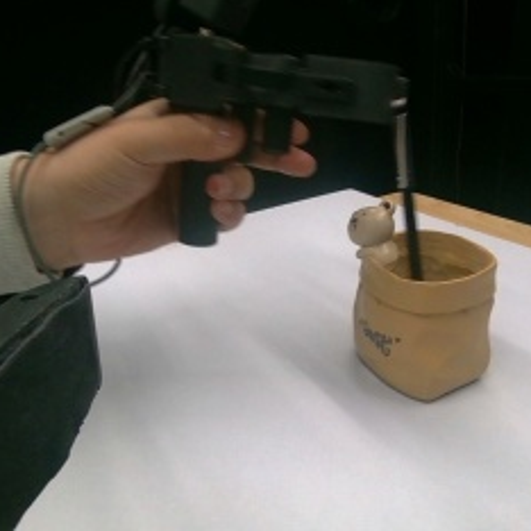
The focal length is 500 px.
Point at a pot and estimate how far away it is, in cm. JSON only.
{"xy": [425, 316], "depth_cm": 25.9}
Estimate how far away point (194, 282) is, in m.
0.454
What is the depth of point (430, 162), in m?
1.535
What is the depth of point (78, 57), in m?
0.801
